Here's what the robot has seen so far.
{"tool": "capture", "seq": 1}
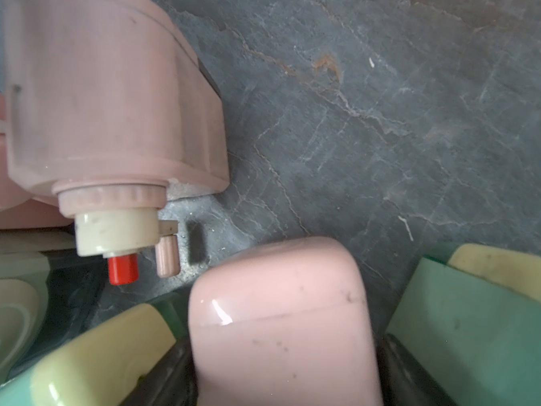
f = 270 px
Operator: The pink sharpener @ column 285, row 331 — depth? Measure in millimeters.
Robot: About 73 mm
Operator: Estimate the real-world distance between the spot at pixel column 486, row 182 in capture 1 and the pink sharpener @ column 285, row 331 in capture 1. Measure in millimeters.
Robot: About 139 mm
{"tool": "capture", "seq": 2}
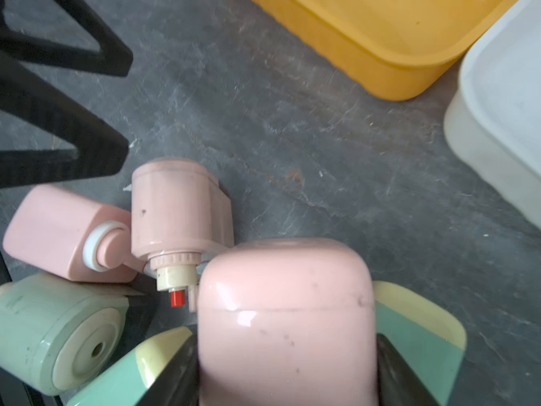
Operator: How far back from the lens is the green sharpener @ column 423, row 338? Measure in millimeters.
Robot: About 142 mm
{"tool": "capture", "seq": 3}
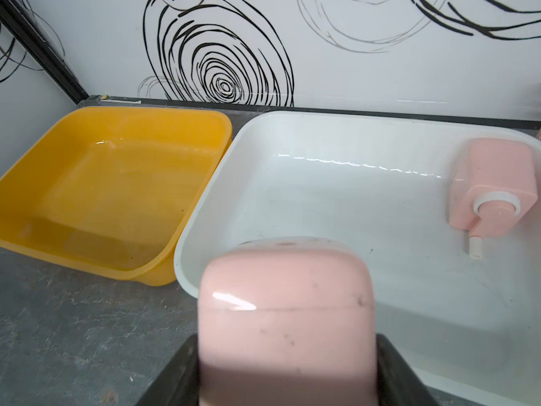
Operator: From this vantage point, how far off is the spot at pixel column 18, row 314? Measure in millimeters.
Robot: About 385 mm
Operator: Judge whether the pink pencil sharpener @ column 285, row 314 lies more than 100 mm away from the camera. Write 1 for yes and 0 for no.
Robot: 0
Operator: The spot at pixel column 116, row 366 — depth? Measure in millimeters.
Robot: About 315 mm
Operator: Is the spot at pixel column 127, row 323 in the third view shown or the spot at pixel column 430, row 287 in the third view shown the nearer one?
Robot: The spot at pixel column 430, row 287 in the third view shown
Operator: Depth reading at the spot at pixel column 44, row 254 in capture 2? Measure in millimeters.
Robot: About 194 mm
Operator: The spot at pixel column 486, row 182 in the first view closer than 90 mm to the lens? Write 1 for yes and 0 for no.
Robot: 0
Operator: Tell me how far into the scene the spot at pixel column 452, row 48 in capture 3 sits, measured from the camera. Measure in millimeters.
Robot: About 349 mm
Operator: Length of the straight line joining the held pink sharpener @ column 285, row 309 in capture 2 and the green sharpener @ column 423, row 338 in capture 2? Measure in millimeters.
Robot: About 112 mm
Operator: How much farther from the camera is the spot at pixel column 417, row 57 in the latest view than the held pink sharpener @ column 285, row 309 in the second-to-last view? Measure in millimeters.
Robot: 300 mm
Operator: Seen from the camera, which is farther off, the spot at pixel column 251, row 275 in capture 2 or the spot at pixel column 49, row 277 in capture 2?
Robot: The spot at pixel column 49, row 277 in capture 2
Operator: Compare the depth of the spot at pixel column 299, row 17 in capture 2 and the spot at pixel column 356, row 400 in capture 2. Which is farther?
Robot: The spot at pixel column 299, row 17 in capture 2
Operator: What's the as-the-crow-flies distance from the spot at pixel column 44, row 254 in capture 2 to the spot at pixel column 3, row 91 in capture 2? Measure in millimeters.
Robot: About 156 mm
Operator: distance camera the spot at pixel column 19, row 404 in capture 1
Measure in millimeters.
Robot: About 85 mm
